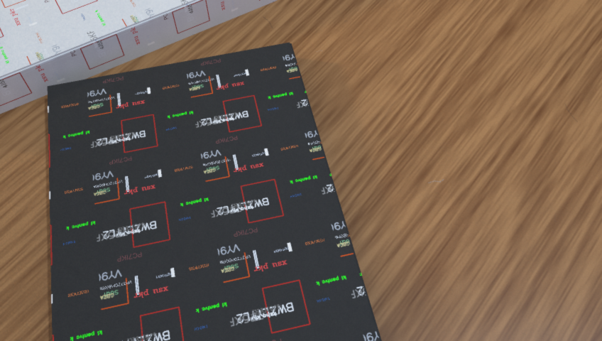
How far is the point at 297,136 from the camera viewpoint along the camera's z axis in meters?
0.321

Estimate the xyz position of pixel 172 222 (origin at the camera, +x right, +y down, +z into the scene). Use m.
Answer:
(-0.061, 0.024, 0.295)

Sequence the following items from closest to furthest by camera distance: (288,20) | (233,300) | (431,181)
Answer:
(233,300)
(431,181)
(288,20)

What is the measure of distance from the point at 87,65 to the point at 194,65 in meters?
0.062

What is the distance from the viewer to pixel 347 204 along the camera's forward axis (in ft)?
1.029

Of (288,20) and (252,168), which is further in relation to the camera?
(288,20)

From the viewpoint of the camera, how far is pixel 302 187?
30.5 cm

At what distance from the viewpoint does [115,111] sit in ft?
1.086

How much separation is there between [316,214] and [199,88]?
0.100 metres

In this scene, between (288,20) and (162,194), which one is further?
(288,20)

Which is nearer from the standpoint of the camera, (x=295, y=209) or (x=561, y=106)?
(x=295, y=209)

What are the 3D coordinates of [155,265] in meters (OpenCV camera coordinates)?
(-0.066, 0.043, 0.284)

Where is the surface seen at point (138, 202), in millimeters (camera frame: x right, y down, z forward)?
(-79, 15, 301)

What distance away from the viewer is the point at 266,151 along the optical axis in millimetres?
316

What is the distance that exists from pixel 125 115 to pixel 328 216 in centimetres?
12.2

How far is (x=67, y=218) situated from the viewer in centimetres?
29.7

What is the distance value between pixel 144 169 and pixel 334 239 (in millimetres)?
102

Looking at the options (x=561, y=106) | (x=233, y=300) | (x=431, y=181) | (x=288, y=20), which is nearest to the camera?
(x=233, y=300)

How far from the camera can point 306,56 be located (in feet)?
1.203

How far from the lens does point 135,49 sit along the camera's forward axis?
0.362 meters

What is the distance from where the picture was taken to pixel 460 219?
0.308 m

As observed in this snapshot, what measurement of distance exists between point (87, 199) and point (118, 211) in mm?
18
